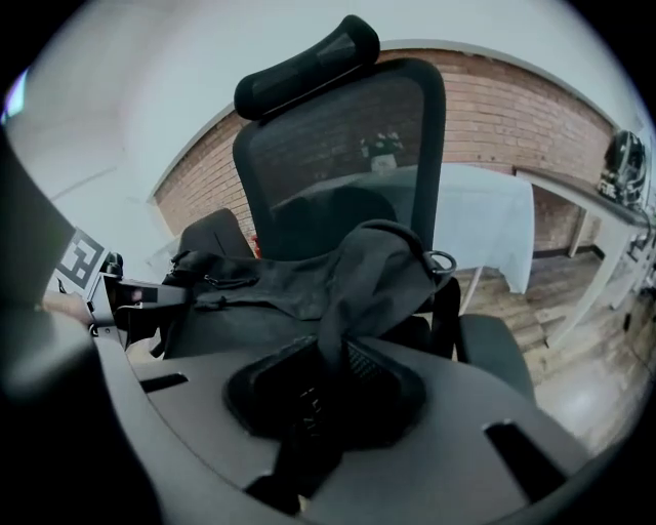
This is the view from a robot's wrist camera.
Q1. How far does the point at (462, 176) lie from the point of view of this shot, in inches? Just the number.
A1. 25.9

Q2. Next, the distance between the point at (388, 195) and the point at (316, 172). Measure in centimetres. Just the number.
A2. 15.4

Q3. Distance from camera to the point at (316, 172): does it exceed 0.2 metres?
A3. Yep

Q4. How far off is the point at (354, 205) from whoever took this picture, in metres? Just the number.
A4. 0.288

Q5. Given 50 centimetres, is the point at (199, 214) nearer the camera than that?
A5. Nope

